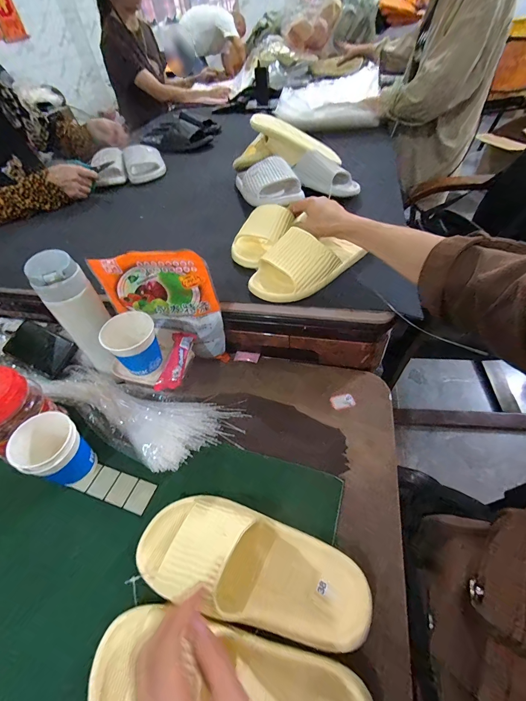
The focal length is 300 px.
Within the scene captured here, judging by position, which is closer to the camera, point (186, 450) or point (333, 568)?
point (333, 568)

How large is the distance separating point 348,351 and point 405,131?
1108 millimetres

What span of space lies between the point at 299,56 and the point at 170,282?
1978mm

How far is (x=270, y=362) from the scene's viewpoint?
0.55 meters

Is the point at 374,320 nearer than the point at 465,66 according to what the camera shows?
Yes

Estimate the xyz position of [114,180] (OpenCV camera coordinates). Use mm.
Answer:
(-435, -497, 887)

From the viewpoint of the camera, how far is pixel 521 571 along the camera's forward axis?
0.703 feet

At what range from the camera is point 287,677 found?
0.886 feet

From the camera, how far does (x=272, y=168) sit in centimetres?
65.2

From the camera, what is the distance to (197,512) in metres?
0.34

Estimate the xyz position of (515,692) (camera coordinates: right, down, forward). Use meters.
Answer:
(0.150, 0.203, 0.179)

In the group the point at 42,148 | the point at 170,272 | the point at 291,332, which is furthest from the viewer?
the point at 42,148

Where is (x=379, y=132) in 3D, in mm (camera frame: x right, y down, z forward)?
(426, -795, 1103)

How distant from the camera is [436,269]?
34.4cm

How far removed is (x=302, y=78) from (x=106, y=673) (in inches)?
89.04

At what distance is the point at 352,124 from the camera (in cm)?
108.9

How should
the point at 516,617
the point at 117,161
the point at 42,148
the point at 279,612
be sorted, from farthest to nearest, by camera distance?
the point at 42,148 → the point at 117,161 → the point at 279,612 → the point at 516,617

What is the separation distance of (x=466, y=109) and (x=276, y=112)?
0.66m

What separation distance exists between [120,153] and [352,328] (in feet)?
2.91

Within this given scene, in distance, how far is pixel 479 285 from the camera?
310 mm

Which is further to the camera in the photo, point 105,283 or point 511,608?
point 105,283

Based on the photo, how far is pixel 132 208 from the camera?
0.78 metres

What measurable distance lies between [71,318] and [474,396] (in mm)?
1414
